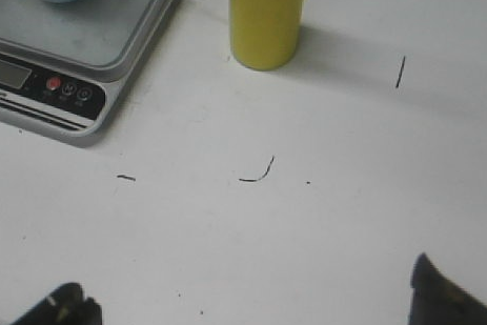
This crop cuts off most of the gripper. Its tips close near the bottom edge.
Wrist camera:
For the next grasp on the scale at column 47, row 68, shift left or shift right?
Should be left.
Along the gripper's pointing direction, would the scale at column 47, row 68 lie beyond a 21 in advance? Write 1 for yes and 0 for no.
0
